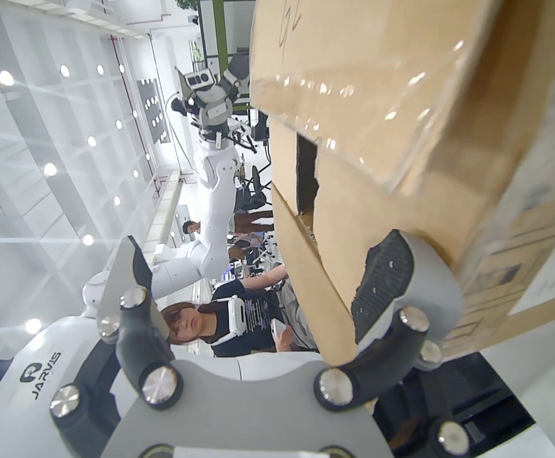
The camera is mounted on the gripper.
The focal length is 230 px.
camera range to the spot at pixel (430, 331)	7.9 cm
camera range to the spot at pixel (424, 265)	8.1 cm
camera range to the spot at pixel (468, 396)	23.4 cm
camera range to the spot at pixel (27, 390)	27.7 cm
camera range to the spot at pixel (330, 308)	21.1 cm
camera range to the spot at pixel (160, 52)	567.0 cm
